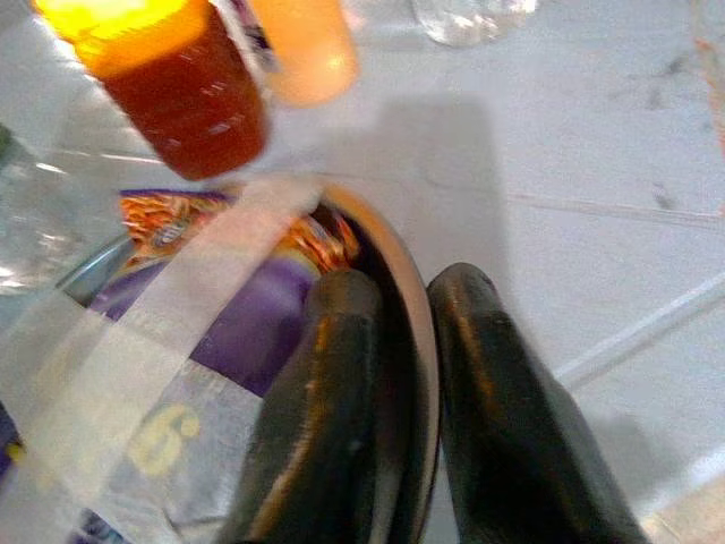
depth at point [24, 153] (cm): 19.7
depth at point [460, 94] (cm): 20.5
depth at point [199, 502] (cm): 8.9
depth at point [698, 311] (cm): 12.1
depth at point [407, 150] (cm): 19.4
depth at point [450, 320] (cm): 7.6
